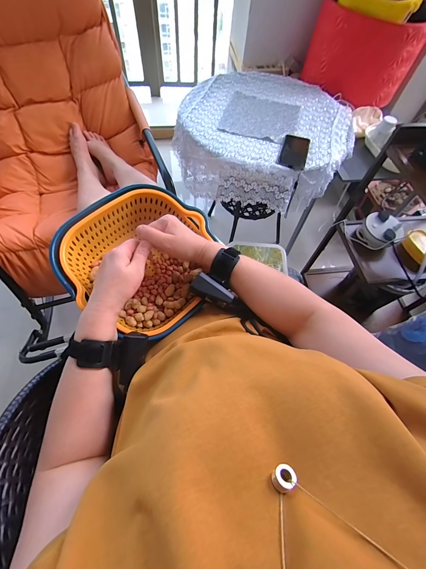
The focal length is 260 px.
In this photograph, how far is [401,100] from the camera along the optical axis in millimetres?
1219

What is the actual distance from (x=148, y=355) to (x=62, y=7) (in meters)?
1.191

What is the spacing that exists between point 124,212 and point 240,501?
46.3cm

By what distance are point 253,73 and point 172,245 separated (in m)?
1.015

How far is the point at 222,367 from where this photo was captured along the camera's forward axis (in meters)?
0.270

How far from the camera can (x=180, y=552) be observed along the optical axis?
0.142 m

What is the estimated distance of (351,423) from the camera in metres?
0.196

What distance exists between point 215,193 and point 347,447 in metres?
0.791

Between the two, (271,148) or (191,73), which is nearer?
(271,148)

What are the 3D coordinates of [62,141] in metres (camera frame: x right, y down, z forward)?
(-0.555, -0.526, 0.950)

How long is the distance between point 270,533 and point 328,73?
4.445ft

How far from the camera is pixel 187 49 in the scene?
1838mm

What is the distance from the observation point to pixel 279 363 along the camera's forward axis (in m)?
0.249

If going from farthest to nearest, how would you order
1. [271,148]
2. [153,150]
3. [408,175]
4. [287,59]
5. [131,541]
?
[287,59] > [153,150] > [271,148] > [408,175] > [131,541]

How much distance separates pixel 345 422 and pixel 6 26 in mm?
1372

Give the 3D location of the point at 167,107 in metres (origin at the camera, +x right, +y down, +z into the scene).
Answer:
(-0.365, -1.413, 2.073)

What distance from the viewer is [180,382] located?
0.900 ft

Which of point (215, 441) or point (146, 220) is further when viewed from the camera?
point (146, 220)

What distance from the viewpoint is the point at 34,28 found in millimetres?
856

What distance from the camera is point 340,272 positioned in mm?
1290

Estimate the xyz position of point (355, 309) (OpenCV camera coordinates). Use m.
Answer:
(0.629, 0.110, 1.141)

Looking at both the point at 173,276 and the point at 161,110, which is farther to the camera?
the point at 161,110

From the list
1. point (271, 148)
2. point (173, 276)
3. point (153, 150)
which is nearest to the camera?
point (173, 276)
